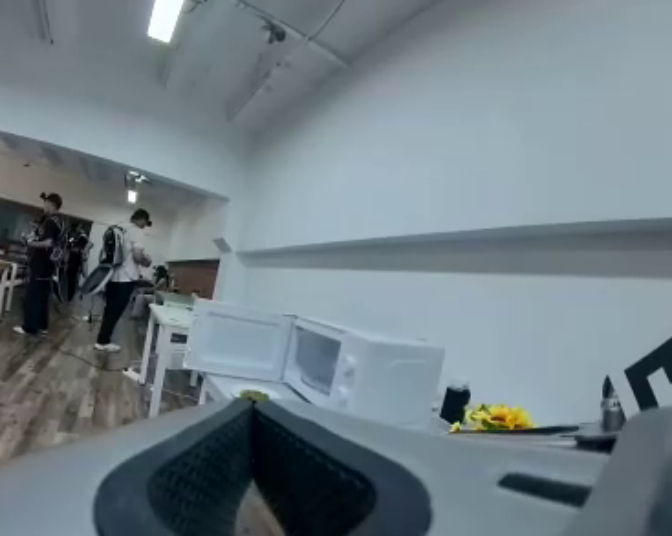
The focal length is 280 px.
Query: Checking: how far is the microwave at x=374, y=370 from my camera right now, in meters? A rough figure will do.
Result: 0.62 m
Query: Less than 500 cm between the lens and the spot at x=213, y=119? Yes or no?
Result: Yes
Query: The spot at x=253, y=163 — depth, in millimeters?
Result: 3207 mm
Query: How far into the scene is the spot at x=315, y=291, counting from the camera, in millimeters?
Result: 2130 mm
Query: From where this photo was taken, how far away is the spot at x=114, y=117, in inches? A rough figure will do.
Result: 83 in
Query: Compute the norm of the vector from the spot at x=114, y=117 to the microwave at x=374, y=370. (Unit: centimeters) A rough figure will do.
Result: 335 cm
